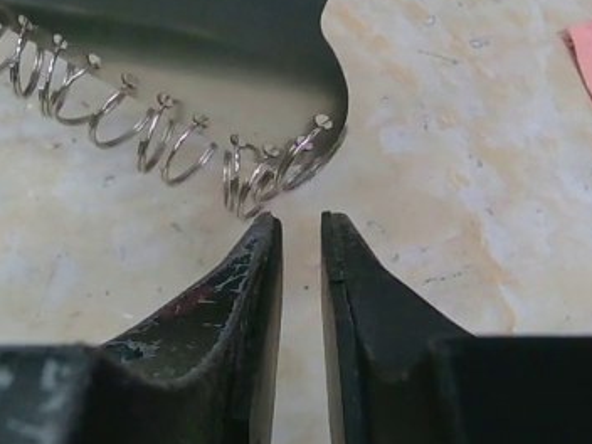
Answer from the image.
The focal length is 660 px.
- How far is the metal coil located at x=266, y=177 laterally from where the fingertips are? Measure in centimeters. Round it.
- Estimate: 1cm to the left.
